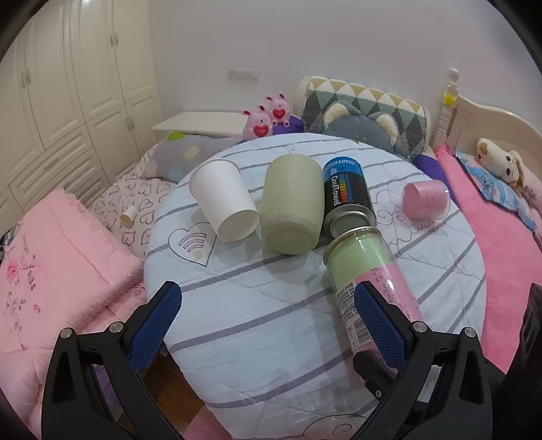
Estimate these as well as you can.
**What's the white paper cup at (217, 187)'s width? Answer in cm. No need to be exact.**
6 centimeters

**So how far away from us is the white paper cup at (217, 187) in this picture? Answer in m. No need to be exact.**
0.23 meters

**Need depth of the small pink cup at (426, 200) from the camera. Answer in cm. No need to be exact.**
24 centimeters

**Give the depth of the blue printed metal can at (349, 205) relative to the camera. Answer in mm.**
210 millimeters

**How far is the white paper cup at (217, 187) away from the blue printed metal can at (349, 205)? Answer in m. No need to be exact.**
0.15 meters

